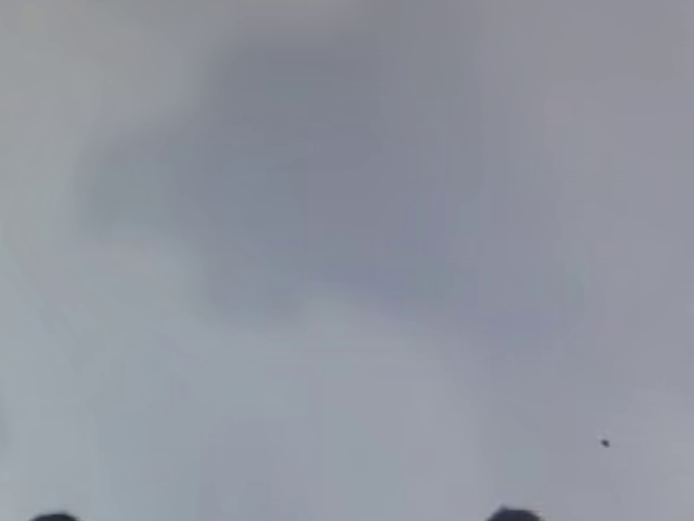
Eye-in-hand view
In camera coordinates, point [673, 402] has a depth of 25.7 centimeters.
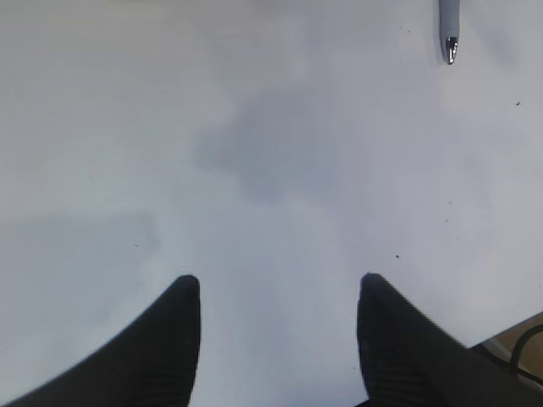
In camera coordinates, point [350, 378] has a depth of 24.3 centimeters.
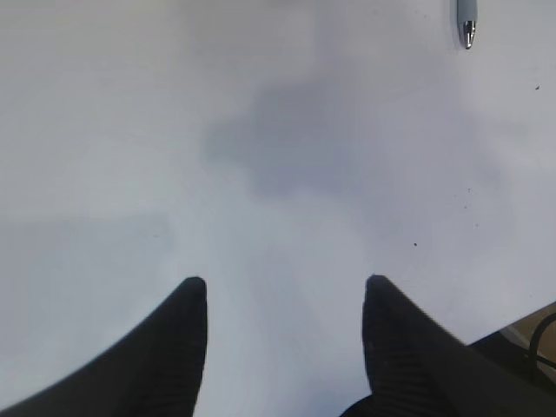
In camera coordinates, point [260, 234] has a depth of 23.8 centimeters.
